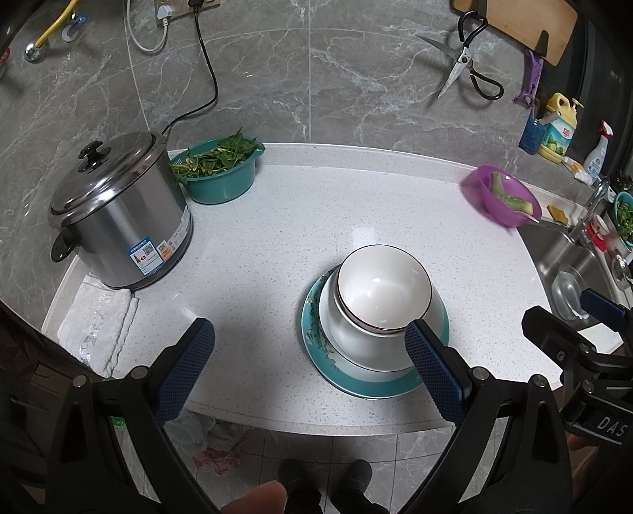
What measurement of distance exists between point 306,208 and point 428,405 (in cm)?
43.0

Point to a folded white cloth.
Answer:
(97, 326)

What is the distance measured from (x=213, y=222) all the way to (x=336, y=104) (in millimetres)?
371

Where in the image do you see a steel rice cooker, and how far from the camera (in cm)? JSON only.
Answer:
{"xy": [119, 214], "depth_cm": 26.5}

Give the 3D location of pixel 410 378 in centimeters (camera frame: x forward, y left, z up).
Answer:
(26.3, -12.8, -15.6)

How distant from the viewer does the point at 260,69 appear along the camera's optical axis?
0.401 m

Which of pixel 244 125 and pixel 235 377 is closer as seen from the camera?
pixel 235 377

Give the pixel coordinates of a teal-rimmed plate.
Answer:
(317, 348)

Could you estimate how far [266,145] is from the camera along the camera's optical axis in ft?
1.829

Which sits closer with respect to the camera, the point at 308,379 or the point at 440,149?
the point at 308,379

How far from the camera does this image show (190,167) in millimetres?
472

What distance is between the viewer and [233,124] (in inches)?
20.31

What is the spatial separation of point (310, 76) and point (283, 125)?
0.464ft

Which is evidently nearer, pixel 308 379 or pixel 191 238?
pixel 308 379

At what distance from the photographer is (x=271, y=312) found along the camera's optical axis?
0.364m

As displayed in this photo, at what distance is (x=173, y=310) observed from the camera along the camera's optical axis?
14.11 inches

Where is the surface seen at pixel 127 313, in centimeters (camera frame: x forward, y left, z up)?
(33.5, 33.1, -10.3)

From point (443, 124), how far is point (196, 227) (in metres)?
0.599

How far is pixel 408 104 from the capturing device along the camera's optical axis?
0.415 metres

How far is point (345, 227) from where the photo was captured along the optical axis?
1.540ft
